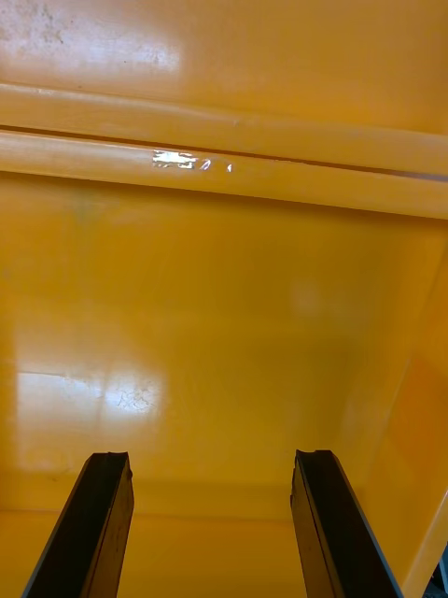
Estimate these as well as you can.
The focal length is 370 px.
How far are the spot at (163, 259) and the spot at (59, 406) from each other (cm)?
13.3 centimeters
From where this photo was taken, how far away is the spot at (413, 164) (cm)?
14.6 centimeters
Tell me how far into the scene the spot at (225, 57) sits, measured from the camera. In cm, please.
18.6 centimeters
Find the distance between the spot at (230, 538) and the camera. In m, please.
0.298 meters
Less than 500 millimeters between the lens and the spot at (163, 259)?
Yes
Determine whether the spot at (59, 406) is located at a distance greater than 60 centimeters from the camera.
No
